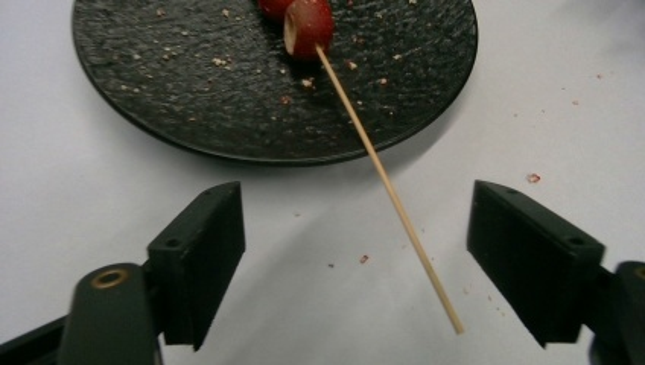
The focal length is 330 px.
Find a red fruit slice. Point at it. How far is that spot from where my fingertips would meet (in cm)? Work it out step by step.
Where the fingertips would meet: pixel (350, 204), depth ~ 11.4 cm
Red fruit slice: pixel (308, 17), depth ~ 15.7 cm
Forward = object depth - fingertip depth = 15.7 - 11.4 = 4.3 cm
Right of the fingertips ~ -1.7 cm
Down from the fingertips ~ -8.7 cm
Straight-line distance = sqrt(forward**2 + right**2 + down**2) = sqrt(4.3**2 + (-1.7)**2 + (-8.7)**2) = 9.9 cm
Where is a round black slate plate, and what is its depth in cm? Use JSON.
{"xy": [233, 110], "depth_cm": 15.1}
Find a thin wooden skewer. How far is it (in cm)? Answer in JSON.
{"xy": [458, 326], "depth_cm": 12.5}
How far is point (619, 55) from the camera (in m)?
0.21
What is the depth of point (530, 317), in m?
0.08
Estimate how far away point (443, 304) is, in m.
0.13
